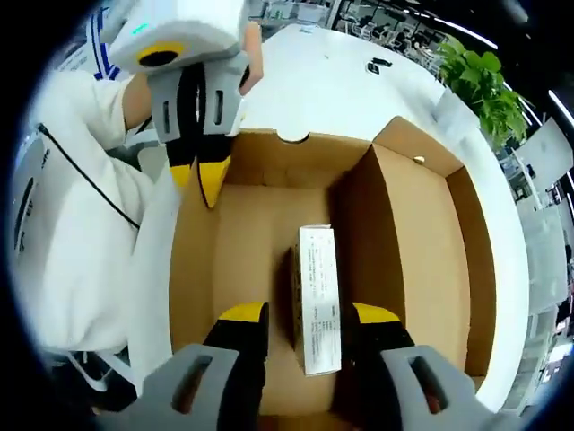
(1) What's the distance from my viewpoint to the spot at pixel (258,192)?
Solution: Looks like 22.3 cm.
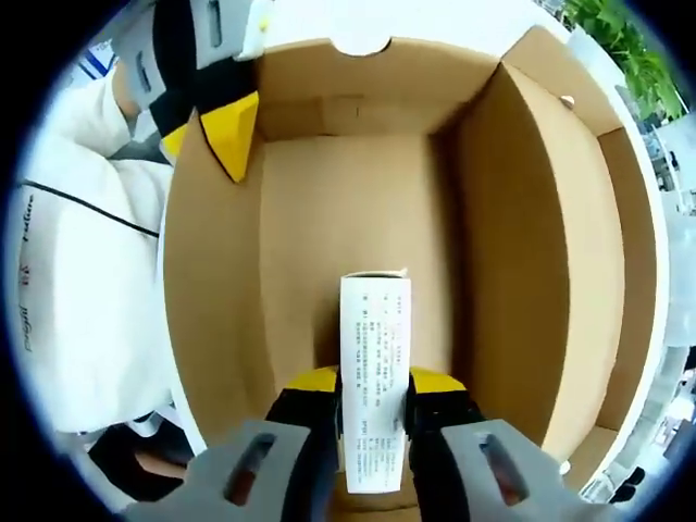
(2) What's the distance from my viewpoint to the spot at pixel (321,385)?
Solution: Looks like 8.2 cm.
